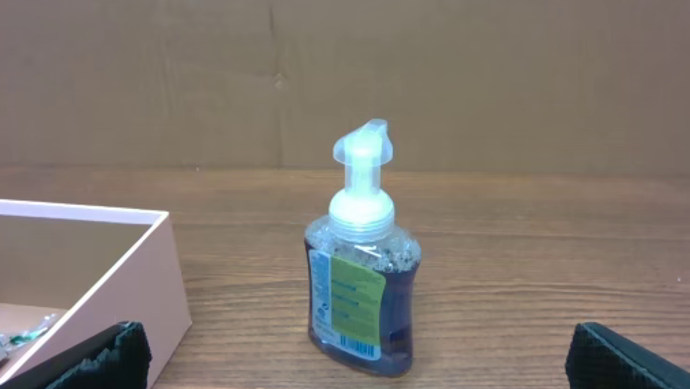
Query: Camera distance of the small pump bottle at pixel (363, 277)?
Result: 27.9 cm.
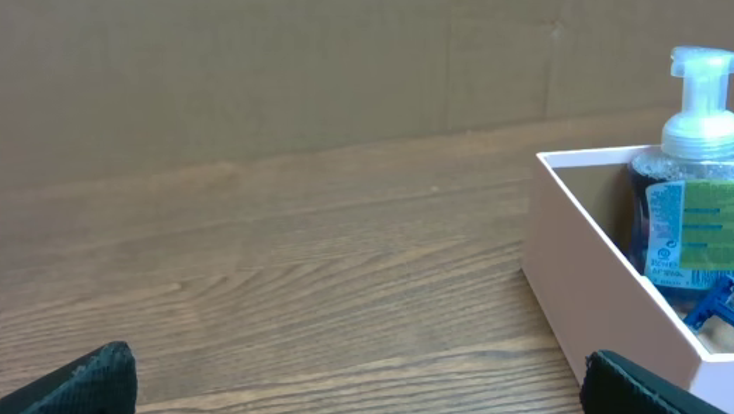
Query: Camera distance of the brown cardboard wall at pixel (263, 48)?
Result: 54.5 cm.
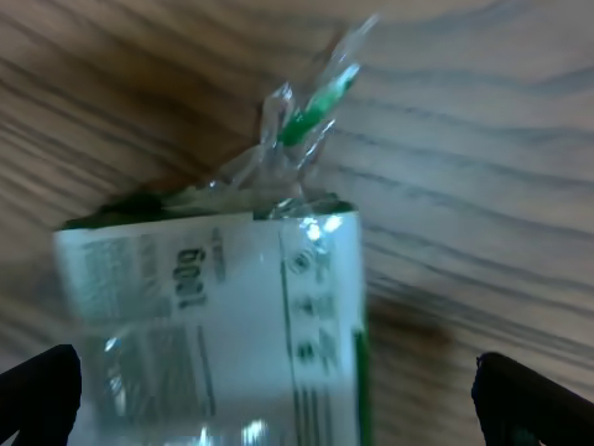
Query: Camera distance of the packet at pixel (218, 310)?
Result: 7.3 cm.
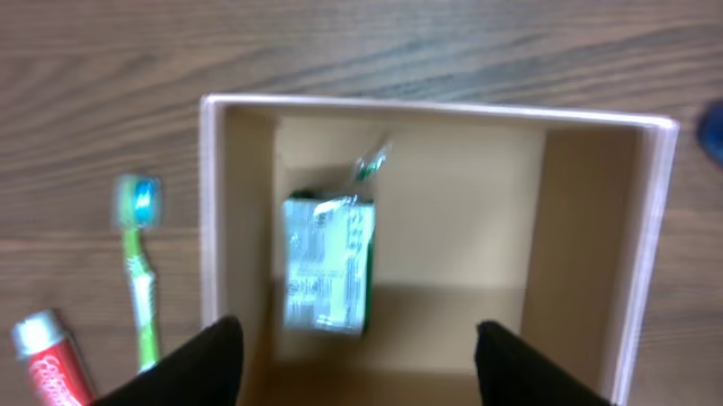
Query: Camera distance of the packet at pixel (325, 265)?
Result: 23.3 cm.
